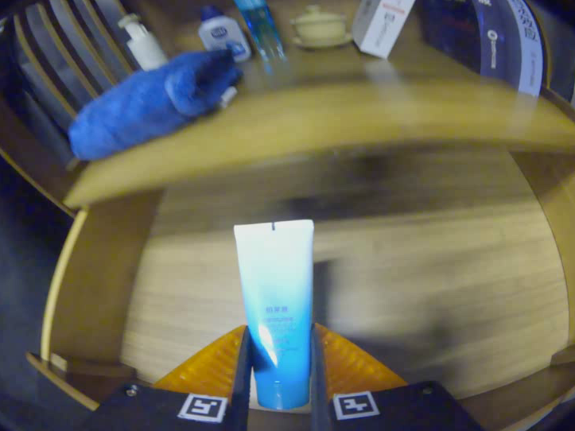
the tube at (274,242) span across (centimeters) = 3
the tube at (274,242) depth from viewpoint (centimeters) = 12
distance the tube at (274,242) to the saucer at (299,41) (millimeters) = 332
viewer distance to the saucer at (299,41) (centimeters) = 26
